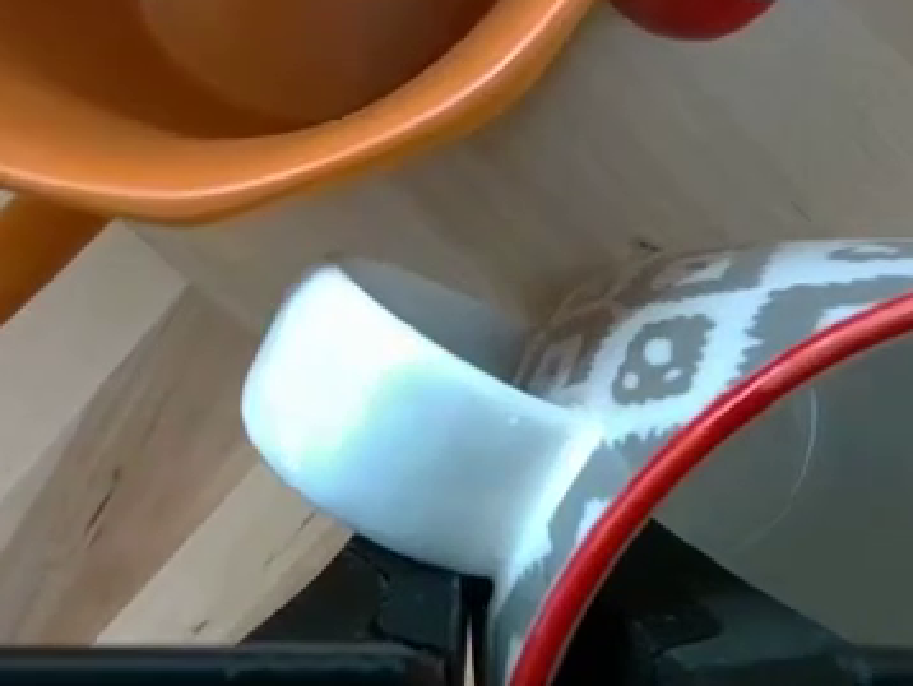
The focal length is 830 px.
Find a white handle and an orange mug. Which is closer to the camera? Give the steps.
White handle: pixel (399, 432), depth ≈ 7.1 cm
Orange mug: pixel (363, 24), depth ≈ 14.2 cm
Comparison: 7.1 < 14.2
Closer to the camera: white handle
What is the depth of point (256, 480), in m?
0.212
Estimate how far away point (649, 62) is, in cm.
14.5
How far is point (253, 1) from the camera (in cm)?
14.0
